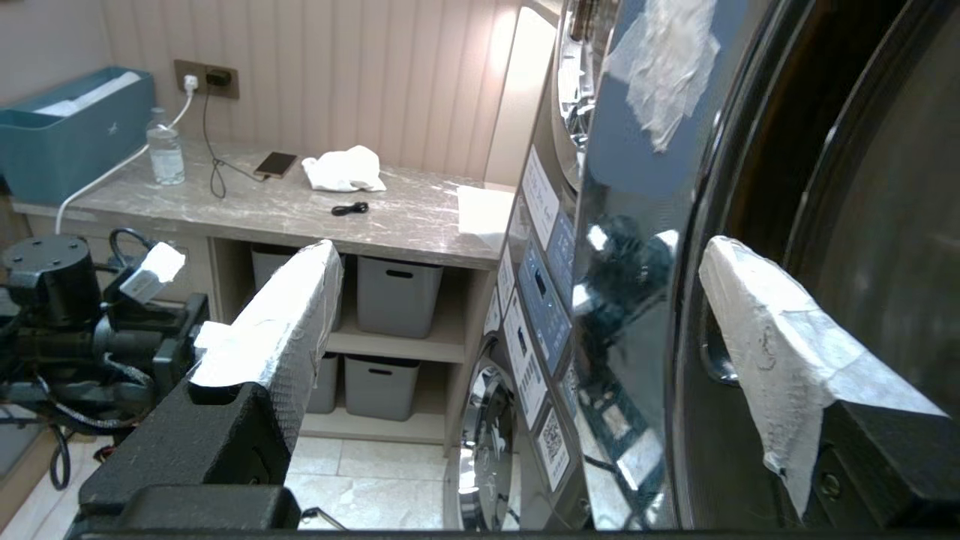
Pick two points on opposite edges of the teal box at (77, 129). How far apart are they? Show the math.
Actual size ~ 25.1 cm
Endpoints: (60, 85), (96, 177)
Size in the image = sqrt((96 - 60)**2 + (177 - 85)**2) = 99 px
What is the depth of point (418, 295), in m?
1.432
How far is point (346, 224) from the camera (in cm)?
126.9
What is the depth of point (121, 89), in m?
1.275
